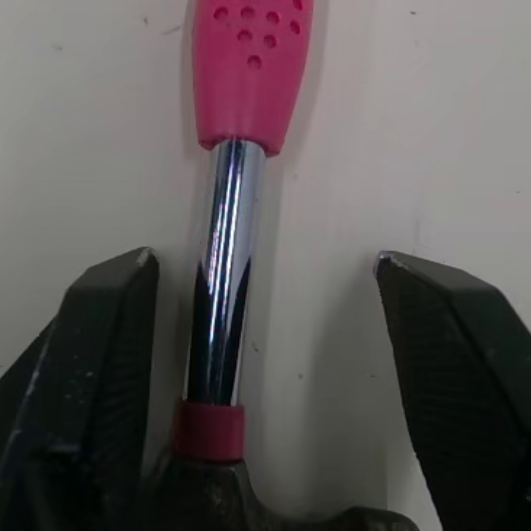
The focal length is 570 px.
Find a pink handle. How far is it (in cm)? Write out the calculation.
Pixel: (251, 31)
Edge pixels: (198, 4), (310, 15)
Apparent span = √((310 − 198)² + (15 − 4)²) = 113 px
Real span ≈ 2.1 cm
Depth = focal length × real span / apparent span = 570 × 2.1 / 113 = 10.6 cm
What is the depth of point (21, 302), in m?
0.10
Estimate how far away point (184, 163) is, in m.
0.10
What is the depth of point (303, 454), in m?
0.09
